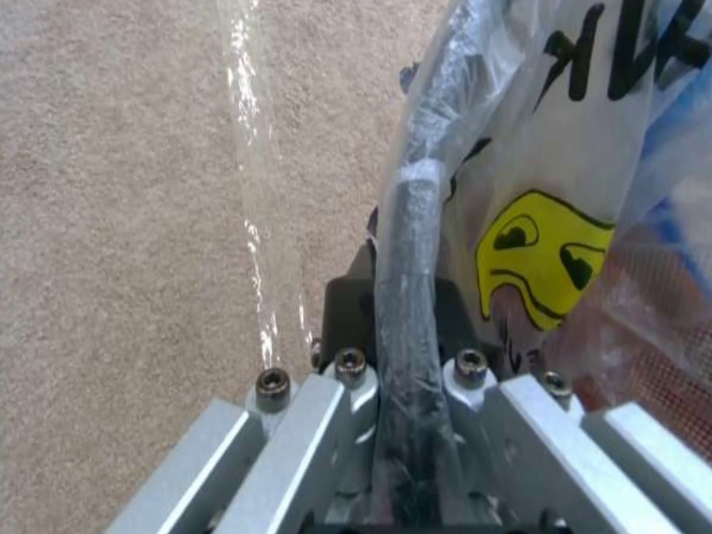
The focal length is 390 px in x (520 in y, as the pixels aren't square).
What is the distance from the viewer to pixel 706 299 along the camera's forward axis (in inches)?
7.34

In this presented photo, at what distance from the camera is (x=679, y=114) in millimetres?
155

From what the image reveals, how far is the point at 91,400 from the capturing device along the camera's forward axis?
28.8 centimetres

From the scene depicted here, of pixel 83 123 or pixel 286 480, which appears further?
pixel 83 123

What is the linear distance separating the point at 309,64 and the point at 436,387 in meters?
0.380

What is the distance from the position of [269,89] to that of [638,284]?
339mm

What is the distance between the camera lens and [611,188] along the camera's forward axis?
15.9 cm

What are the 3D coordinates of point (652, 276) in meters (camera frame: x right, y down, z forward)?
(0.154, 0.004, 0.202)

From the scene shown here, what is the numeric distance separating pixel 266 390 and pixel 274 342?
9.58 inches

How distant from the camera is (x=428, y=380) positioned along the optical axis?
0.298 ft

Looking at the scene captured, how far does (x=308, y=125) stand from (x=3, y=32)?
0.295 metres

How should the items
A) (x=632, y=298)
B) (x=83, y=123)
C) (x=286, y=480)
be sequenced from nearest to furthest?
(x=286, y=480)
(x=632, y=298)
(x=83, y=123)

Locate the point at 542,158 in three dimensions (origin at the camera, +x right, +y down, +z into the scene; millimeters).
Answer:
(77, -34, 160)

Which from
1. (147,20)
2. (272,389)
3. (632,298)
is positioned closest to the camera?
(272,389)

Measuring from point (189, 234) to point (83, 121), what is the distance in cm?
13.1

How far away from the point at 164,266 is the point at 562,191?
298 mm

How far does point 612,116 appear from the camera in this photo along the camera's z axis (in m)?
0.147

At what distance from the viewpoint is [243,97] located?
38.7 cm

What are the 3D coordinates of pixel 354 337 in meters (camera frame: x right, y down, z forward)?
(0.000, 0.014, 0.103)

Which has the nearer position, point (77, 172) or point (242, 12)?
point (77, 172)

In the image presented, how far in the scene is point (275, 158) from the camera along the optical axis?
1.230 feet

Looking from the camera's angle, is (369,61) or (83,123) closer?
(83,123)

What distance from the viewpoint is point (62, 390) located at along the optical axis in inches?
11.26
